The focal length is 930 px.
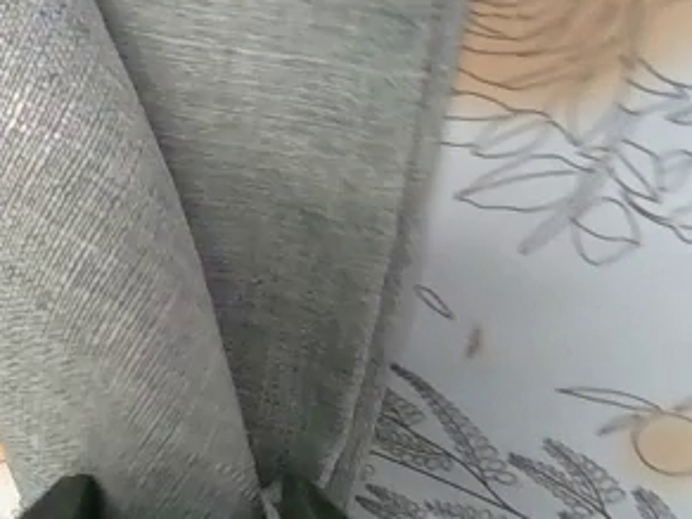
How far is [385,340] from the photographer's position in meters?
0.16

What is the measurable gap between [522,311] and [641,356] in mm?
19

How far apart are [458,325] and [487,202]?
2.1 cm

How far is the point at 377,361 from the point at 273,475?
0.087 feet

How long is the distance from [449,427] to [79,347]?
0.07 metres

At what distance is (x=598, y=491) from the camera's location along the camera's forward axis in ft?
0.52

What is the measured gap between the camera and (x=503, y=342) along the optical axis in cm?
15.4

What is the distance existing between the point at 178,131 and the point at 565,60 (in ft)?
0.19

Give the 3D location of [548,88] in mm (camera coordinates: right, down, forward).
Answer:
(28, -23, 140)

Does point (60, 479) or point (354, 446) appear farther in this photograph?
point (354, 446)

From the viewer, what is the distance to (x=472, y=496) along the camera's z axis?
0.16 meters

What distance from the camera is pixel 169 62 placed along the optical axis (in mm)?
148

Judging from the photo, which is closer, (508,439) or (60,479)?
(60,479)

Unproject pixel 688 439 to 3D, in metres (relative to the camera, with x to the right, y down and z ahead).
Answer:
(0.052, 0.028, 0.150)

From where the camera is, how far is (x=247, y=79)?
147 mm

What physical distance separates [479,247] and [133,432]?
60mm

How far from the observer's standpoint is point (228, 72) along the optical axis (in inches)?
5.79

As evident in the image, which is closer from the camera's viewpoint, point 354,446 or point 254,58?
point 254,58

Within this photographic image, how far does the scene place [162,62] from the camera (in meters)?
0.15

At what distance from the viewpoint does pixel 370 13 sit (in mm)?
142

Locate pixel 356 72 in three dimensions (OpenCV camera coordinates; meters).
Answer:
(0.001, -0.027, 0.144)
